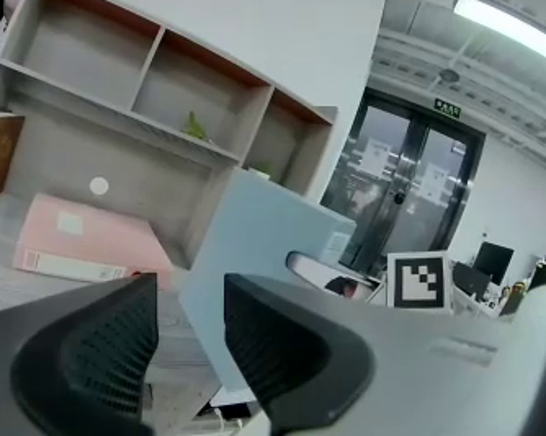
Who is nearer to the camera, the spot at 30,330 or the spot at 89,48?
The spot at 30,330, it seems.
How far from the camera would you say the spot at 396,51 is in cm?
223.9 cm or so.
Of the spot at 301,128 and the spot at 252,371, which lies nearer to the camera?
The spot at 252,371.
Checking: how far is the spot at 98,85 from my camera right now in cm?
It's roughly 43.7 cm from the lens.
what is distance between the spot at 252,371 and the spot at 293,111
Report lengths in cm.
Roughly 77.1 cm in a straight line.
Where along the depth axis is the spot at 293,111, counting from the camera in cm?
Roughly 75.6 cm.
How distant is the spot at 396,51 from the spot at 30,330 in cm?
Best guess: 310.3 cm.
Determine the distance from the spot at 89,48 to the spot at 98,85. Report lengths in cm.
My estimate is 10.3 cm.
